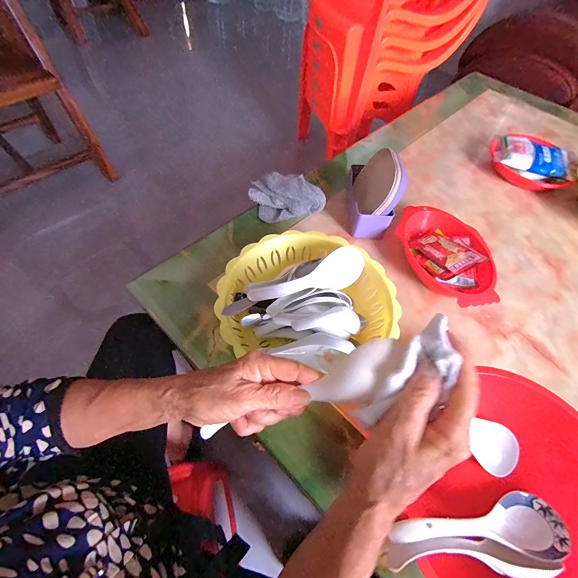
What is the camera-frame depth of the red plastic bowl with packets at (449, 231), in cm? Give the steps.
Edge pixels: (395, 226), (496, 282)
Real span parallel to the image plane ≈ 20.4 cm
Span in pixels = √((496 − 395)² + (282 − 226)²) = 115 px
Focal length ≈ 310 px
Depth = focal length × real span / span in pixels = 310 × 20.4 / 115 = 55.0 cm
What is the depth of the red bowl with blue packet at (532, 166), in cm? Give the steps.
Edge pixels: (489, 150), (576, 179)
Real span parallel to the image plane ≈ 21.4 cm
Span in pixels = √((576 − 489)² + (179 − 150)²) = 92 px
Depth = focal length × real span / span in pixels = 310 × 21.4 / 92 = 72.1 cm
